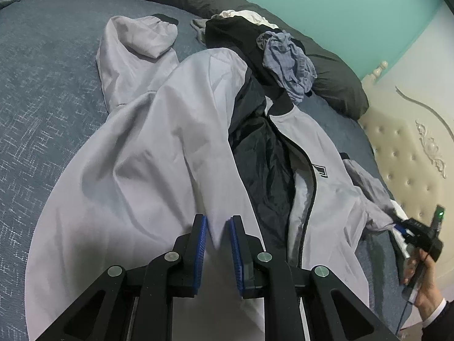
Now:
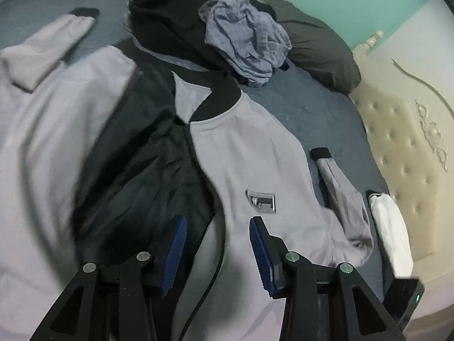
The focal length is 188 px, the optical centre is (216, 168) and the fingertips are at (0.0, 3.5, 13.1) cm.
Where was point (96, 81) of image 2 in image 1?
[234, 65]
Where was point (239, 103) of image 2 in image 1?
[294, 109]
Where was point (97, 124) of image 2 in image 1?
[235, 95]
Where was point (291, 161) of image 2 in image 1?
[331, 149]
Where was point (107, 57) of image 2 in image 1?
[231, 55]
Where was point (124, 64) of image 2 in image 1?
[241, 62]
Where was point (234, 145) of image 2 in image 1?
[295, 134]
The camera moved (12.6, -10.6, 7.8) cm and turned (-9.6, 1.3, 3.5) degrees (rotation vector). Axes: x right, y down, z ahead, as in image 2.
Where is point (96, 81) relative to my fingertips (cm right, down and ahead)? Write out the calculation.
In image 1: (234, 65)
Lens distortion: too large to triangulate
Depth by eye ≈ 14.1 cm
Right of the camera ≈ -11.7 cm
Down from the camera ≈ -8.5 cm
Offset = (right, down, depth) - fingertips = (-11.7, -8.5, 14.1) - (0.0, 3.5, 13.1) = (-11.7, -12.0, 1.0) cm
Between the fingers? no
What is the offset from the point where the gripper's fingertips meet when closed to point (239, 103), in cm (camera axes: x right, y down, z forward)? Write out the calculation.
In image 1: (294, 109)
Lens distortion: too large to triangulate
Depth by eye ≈ 29.9 cm
Right of the camera ≈ 3.9 cm
Down from the camera ≈ -10.9 cm
Offset = (right, down, depth) - fingertips = (3.9, -10.9, 29.9) - (0.0, 3.5, 13.1) = (3.9, -14.4, 16.8) cm
Between the fingers? no
